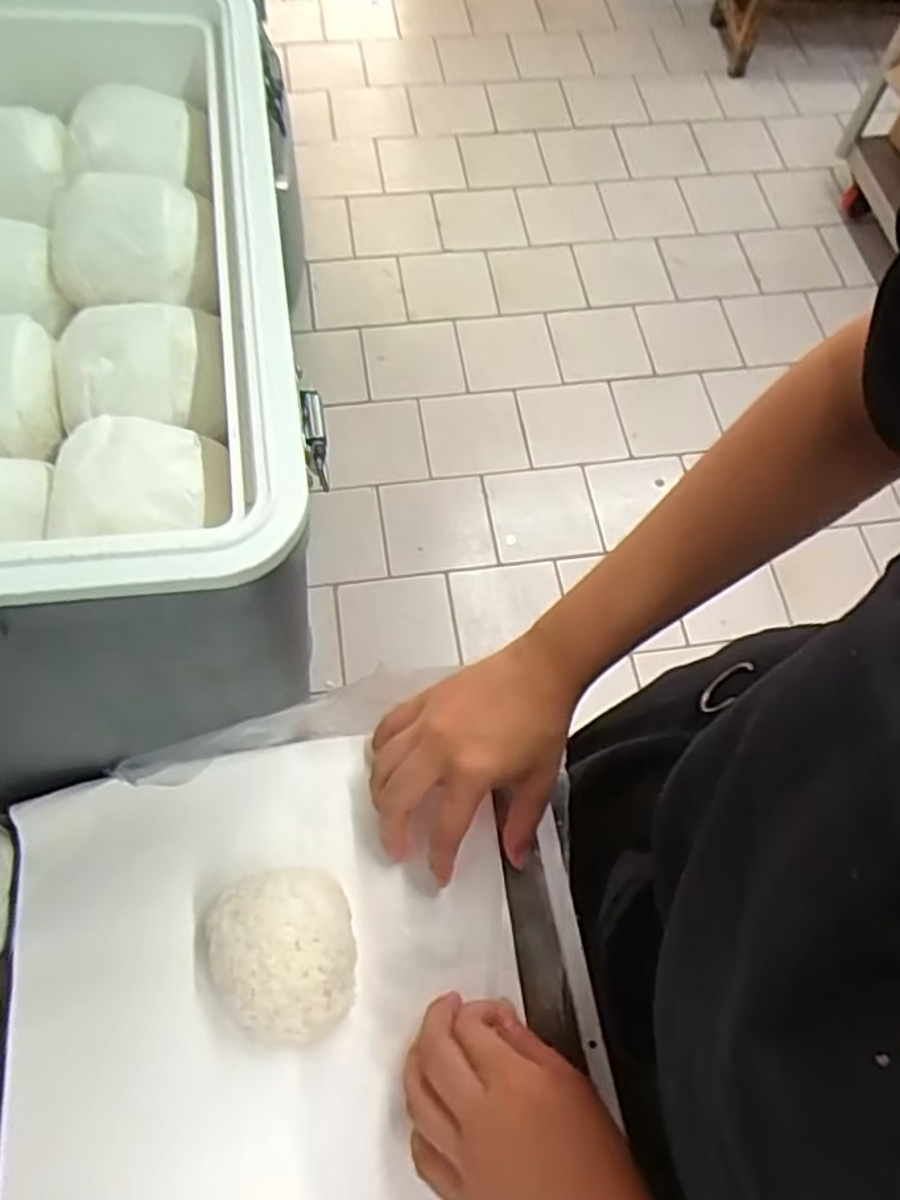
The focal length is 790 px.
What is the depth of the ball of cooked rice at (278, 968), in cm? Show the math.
Edges: (278, 867), (278, 1047)
True span: about 9.5 cm
Span in the image = 1047 - 867 = 180 px
Distance from the camera = focal length * true span / span in the image = 790 * 9.5 / 180 = 41.7 cm
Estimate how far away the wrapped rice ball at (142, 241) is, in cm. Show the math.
Edges: (48, 241), (213, 241)
True span: about 8.0 cm
Span in the image = 213 - 48 = 165 px
Distance from the camera = focal length * true span / span in the image = 790 * 8.0 / 165 = 38.3 cm
